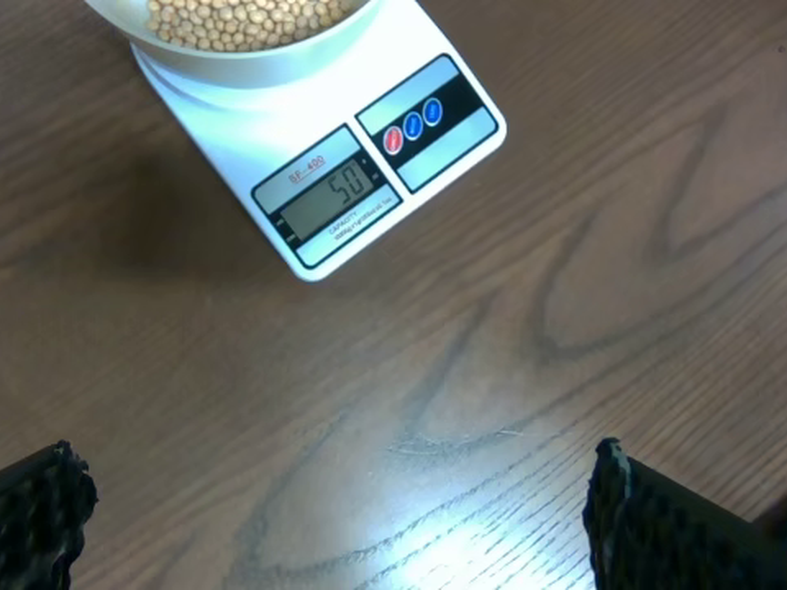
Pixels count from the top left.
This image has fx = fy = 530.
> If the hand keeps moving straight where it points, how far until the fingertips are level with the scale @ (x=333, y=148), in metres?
0.233
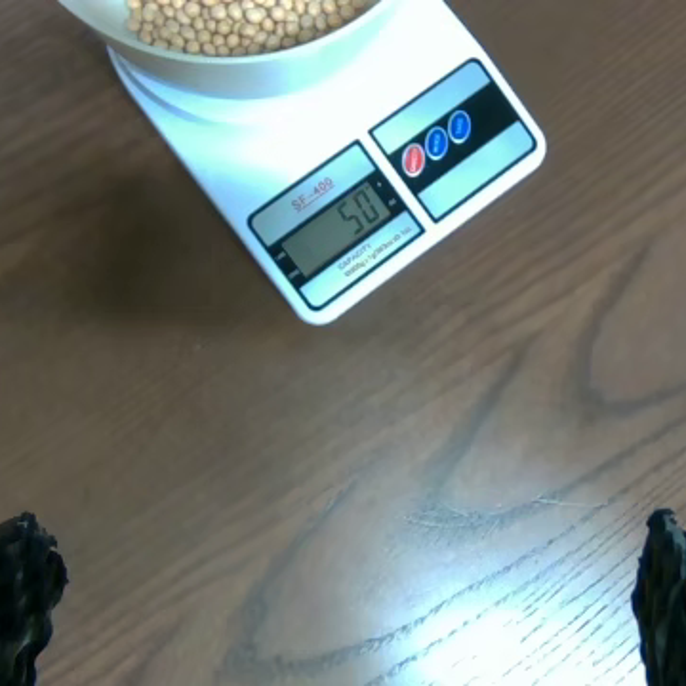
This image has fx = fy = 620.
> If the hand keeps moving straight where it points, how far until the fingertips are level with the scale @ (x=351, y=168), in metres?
0.232
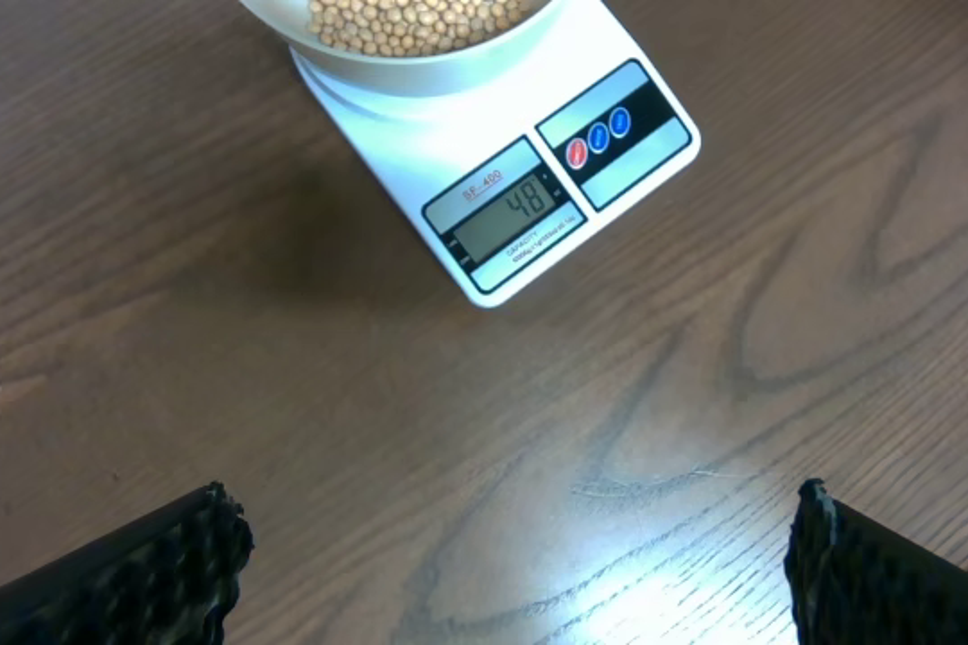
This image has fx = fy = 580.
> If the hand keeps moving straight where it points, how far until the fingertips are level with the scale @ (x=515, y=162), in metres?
0.233
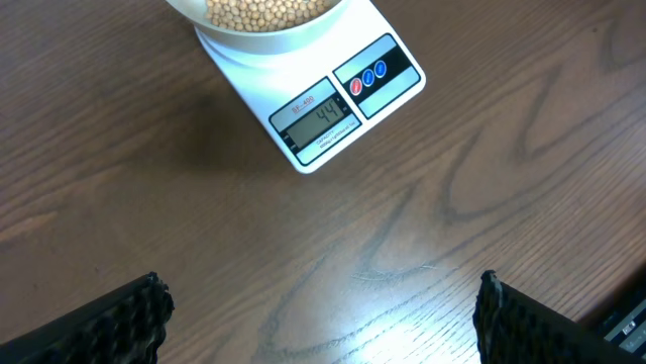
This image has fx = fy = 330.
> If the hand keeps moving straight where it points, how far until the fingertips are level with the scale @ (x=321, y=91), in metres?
0.233
